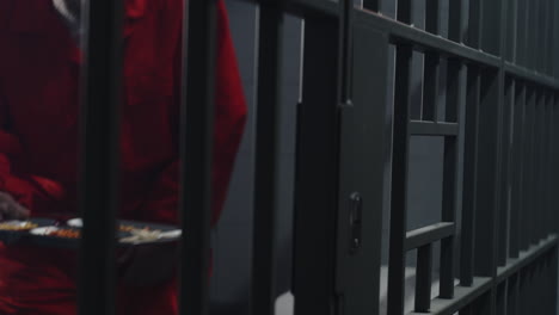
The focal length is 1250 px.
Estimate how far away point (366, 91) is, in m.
4.237
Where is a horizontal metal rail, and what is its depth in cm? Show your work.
Location: (434, 129)
Opposite edges: (410, 128), (459, 129)
Span in the image = sqrt((459 - 410)^2 + (129 - 128)^2) = 49 px
Physical span ≈ 19.3 cm
Distance from the camera = focal length * physical span / span in the image = 1250 * 19.3 / 49 = 492.3 cm
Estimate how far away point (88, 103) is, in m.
3.159
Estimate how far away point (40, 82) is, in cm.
557.0
